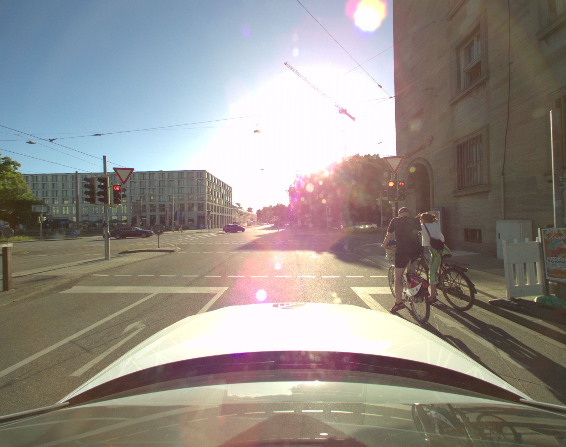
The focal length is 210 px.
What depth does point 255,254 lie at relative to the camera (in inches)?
424

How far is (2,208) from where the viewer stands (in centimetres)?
3556

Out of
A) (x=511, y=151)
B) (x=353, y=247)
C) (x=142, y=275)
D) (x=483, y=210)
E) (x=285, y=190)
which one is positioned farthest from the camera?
(x=285, y=190)

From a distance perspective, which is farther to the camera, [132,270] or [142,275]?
[132,270]

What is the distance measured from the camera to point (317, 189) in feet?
158

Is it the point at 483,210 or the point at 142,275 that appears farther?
the point at 483,210

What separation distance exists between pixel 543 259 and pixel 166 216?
87.6 metres

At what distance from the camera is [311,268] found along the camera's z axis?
23.9 feet

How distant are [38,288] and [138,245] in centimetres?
1304

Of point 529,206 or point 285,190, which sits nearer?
point 529,206

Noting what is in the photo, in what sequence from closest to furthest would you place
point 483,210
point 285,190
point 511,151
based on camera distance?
point 511,151 < point 483,210 < point 285,190

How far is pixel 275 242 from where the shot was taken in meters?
17.0

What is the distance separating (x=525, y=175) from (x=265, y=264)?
29.4 feet

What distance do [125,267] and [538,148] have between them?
45.6 ft

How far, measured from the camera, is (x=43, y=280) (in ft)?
18.9

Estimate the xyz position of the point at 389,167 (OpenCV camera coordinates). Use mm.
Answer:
(4045, -2150, 8347)

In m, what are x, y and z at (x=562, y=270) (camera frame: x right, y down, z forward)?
(4.48, 0.78, 3.45)

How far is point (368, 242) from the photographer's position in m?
15.9

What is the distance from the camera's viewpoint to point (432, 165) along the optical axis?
35.9 feet

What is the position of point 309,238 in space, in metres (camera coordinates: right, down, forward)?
(2.11, 1.56, 20.26)

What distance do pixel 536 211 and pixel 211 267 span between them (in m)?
10.4

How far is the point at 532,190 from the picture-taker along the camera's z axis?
21.1 feet

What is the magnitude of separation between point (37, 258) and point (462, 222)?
66.3ft
